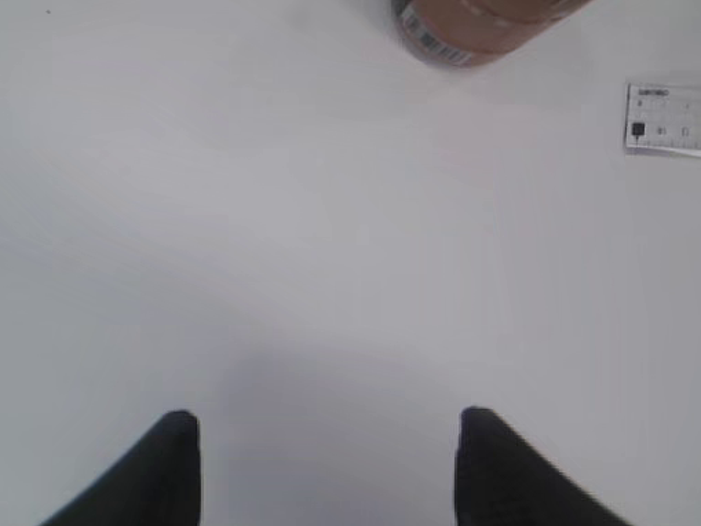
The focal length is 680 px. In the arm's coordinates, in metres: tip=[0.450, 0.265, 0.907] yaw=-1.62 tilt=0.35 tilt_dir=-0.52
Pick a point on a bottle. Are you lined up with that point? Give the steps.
Bottle: pixel (462, 19)
Spot straight below the gripper: (264, 345)
Gap right in the image ≈ 0.056 m
Gap up in the image ≈ 0.108 m
Image right, in the arm's axes = (cos(yaw), sin(yaw)) = (cos(-1.62), sin(-1.62)) = (-0.049, -0.999)
Image up, in the arm's axes = (-sin(yaw), cos(yaw)) = (0.999, -0.049)
Move = gap right × image right + gap up × image up = 0.056 × (-0.049, -0.999) + 0.108 × (0.999, -0.049) = (0.105, -0.061) m
New position = tip + move = (0.450, 0.265) + (0.105, -0.061) = (0.555, 0.204) m
Length of the move = √(0.105² + (-0.061)²) = 0.121 m
Lined up (within 0.02 m)? 0.121 ≥ 0.02, so no
